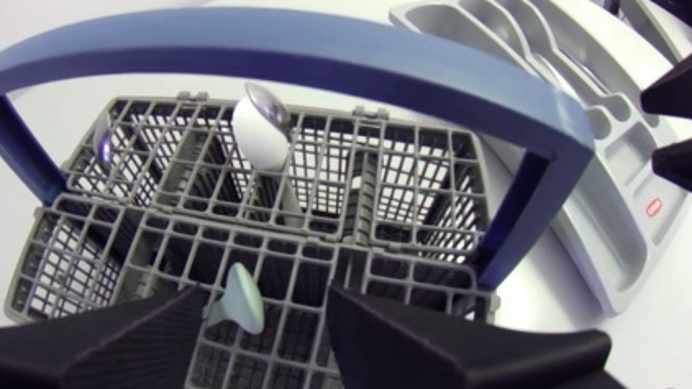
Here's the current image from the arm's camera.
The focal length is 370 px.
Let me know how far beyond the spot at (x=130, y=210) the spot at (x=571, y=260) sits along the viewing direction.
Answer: about 13.6 cm
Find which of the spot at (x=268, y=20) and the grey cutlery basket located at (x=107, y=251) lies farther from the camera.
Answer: the grey cutlery basket located at (x=107, y=251)
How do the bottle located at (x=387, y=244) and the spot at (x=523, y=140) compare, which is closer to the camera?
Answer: not in the image
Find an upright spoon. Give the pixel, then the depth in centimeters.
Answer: (x=264, y=127), 15.8 cm
